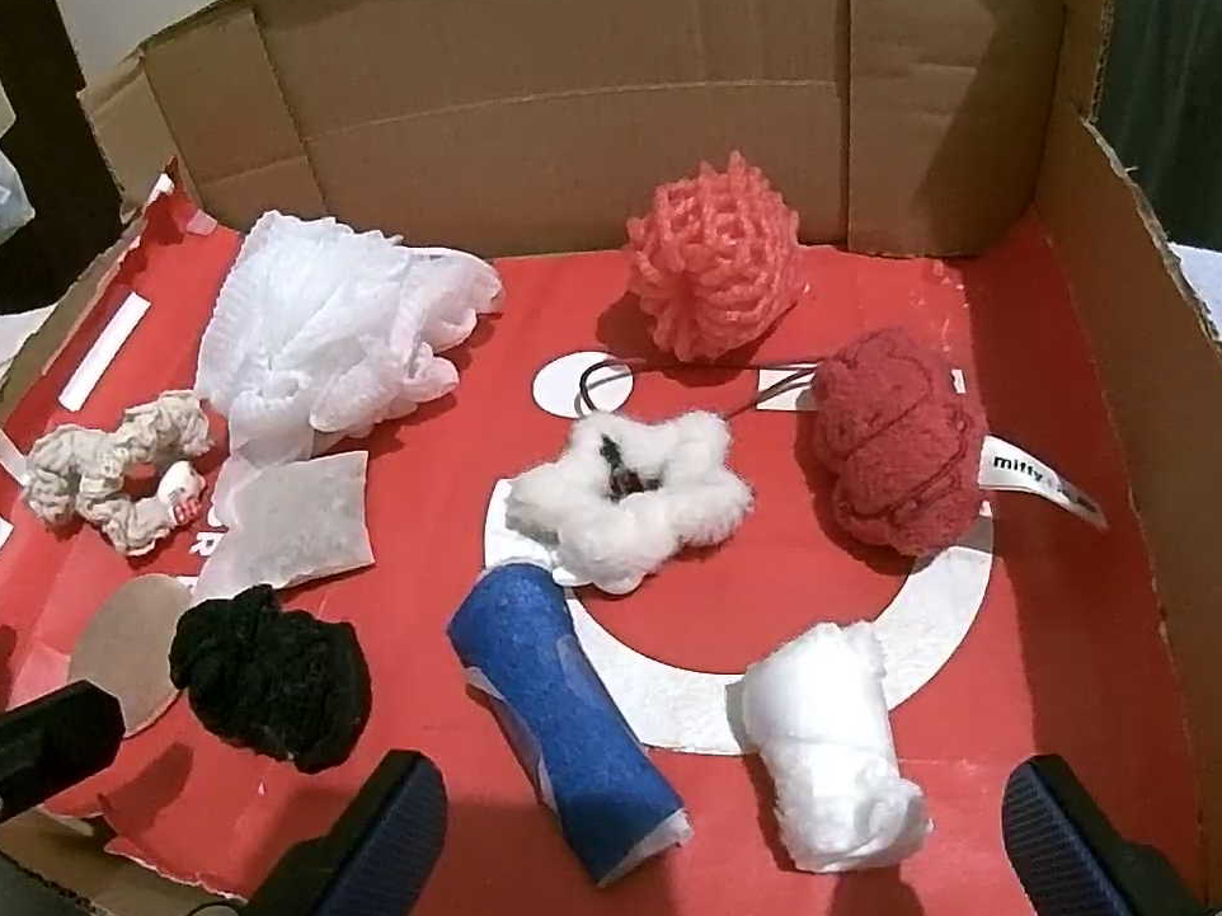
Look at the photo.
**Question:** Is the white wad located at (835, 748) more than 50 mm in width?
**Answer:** No.

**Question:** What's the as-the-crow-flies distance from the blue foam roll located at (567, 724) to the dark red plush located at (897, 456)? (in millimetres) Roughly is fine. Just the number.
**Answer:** 96

